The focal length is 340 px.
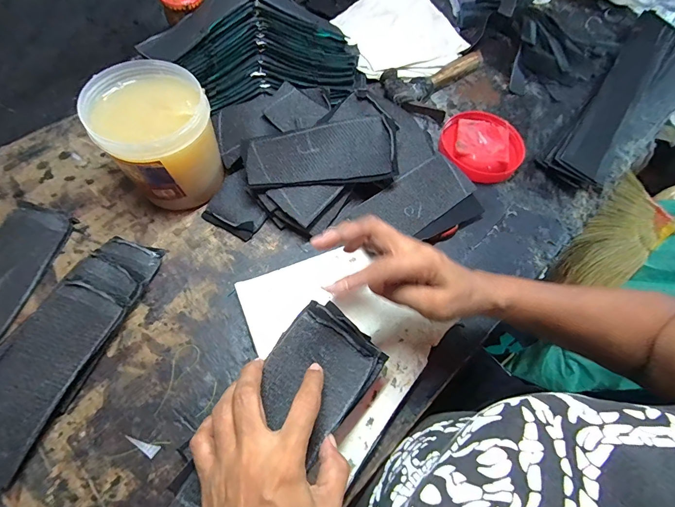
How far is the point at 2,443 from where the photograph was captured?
30.7 centimetres

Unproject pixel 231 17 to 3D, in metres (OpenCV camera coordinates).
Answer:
(-0.134, -0.295, 0.427)

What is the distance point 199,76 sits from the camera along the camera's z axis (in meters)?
0.46

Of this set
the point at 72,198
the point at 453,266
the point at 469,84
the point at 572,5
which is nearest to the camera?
the point at 453,266

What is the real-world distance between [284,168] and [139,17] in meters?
0.35

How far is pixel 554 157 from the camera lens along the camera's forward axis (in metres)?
0.50

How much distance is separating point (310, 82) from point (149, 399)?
1.486 feet

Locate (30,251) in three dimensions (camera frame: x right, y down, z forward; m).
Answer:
(-0.360, -0.002, 0.400)

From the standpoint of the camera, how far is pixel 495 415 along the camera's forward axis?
9.67 inches

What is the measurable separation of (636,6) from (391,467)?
988 millimetres

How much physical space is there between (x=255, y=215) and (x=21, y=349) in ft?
0.89

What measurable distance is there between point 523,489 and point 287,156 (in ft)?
1.27

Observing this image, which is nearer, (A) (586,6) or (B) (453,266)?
(B) (453,266)

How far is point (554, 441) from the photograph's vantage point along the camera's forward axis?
0.21 meters

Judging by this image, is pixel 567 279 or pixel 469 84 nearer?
pixel 469 84

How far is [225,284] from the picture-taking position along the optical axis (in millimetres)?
407

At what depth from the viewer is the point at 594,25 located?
68.9cm

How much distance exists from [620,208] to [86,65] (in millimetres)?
1151

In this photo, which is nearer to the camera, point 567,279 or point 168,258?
point 168,258

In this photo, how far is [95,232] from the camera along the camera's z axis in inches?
16.74

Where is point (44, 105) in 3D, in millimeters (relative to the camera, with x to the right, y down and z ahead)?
(-441, -223, 514)

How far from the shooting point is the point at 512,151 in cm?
51.1

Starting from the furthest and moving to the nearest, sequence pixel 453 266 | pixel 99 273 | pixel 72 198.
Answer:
pixel 72 198 → pixel 99 273 → pixel 453 266
